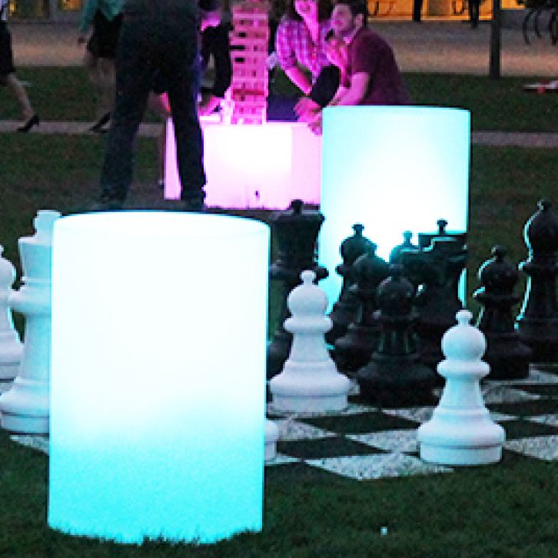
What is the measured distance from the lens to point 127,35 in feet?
50.5

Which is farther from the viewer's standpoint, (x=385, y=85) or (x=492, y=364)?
(x=385, y=85)

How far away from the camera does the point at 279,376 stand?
9.58 metres

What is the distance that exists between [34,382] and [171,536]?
205 centimetres

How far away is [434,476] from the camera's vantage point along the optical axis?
8.12 metres

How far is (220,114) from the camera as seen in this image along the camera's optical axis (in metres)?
19.0

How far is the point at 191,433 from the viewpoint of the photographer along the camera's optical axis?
22.3 feet

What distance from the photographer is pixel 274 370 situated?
10.2m

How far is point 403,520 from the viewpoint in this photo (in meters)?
7.34

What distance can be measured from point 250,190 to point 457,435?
34.1 ft

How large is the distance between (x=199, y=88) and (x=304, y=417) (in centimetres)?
714

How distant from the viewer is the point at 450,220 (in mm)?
11589

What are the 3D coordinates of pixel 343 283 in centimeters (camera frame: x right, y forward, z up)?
(26, 1116, -2)

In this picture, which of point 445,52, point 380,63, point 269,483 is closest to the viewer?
point 269,483

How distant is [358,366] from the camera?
408 inches

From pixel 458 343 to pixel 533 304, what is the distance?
2665 millimetres

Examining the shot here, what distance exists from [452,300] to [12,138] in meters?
14.2

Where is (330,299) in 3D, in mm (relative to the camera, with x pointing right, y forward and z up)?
(222, 12113, -88)

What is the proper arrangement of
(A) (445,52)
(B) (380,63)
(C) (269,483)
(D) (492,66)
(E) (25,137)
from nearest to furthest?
(C) (269,483), (B) (380,63), (E) (25,137), (D) (492,66), (A) (445,52)

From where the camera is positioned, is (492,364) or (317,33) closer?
(492,364)

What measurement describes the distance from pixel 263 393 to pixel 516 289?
6690 mm

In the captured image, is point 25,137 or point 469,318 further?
point 25,137

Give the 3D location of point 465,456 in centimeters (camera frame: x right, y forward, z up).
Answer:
(56, 833, -53)
